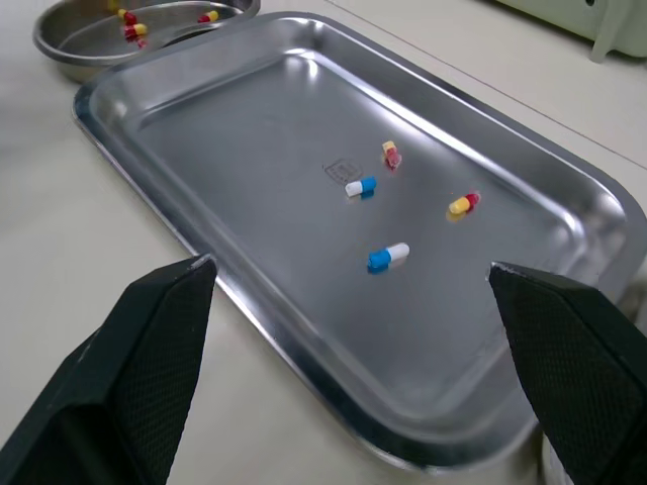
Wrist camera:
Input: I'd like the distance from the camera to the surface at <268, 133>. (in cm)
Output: Roughly 26.4 cm.
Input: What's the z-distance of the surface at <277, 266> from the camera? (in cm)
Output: 20.2 cm from the camera.
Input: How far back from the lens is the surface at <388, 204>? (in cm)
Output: 23.5 cm or so.
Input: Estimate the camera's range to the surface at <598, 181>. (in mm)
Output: Roughly 226 mm from the viewpoint.
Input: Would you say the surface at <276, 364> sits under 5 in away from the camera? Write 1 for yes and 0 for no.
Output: 0
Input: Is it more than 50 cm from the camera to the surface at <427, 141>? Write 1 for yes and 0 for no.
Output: 0
